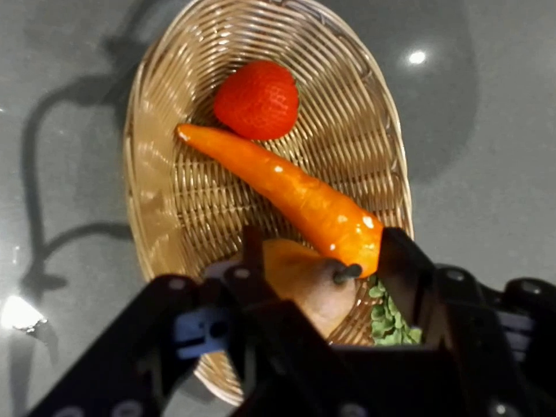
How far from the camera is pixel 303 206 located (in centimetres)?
24.0

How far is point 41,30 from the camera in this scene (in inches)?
8.47

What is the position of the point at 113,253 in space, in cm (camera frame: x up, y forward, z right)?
(-2.6, 23.8, -9.5)

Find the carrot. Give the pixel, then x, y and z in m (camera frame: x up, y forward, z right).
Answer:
[291, 193], at (0.009, 0.241, 0.007)

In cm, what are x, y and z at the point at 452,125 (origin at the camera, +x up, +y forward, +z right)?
(6.6, 35.0, 13.8)

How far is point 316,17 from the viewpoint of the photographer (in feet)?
0.75

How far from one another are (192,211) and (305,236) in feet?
0.23

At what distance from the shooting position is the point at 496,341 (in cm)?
9.4

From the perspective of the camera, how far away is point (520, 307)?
4.74 inches

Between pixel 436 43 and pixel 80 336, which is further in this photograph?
pixel 436 43

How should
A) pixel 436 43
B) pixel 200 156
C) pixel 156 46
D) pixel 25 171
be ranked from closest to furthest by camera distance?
pixel 156 46 → pixel 25 171 → pixel 200 156 → pixel 436 43

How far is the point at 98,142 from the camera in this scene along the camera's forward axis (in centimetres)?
23.1

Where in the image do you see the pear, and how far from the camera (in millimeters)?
[311, 280], 179 millimeters

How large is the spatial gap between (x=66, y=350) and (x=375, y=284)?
7.07 inches

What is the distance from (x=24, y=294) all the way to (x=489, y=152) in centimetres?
36.0

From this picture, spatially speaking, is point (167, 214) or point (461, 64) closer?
point (167, 214)

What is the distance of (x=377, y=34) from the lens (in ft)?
1.02

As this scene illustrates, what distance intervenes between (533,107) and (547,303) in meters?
0.34

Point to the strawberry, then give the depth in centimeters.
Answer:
[256,101], 22.6 centimeters

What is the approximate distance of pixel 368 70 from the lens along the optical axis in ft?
0.80

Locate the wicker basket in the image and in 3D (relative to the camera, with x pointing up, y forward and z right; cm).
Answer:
[153, 196], at (0.6, 21.3, -6.4)
